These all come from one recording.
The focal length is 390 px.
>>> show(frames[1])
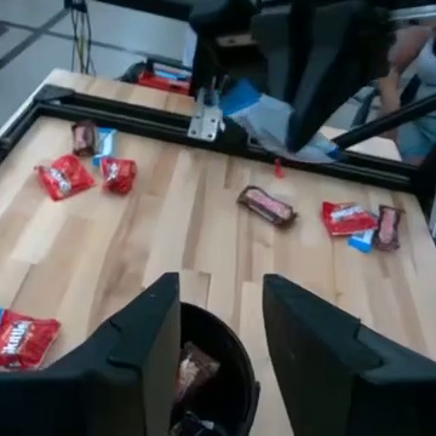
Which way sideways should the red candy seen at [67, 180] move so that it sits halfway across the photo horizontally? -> Right.
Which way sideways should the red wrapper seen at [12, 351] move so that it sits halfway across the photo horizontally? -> Right.
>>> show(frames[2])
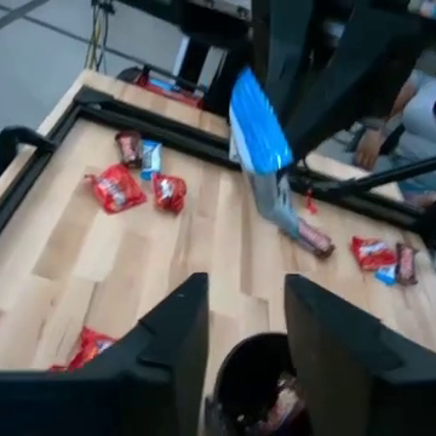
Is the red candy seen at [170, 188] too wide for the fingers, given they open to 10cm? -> No.
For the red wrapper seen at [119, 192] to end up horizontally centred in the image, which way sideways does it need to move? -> Right.
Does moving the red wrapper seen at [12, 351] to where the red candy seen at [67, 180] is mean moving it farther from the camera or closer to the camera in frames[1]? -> Farther.
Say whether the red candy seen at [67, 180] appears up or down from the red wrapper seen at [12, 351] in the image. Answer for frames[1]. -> Up.
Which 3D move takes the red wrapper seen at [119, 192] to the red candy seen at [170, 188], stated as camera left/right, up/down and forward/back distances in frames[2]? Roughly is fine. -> Right: 7cm / up: 1cm / forward: 3cm.
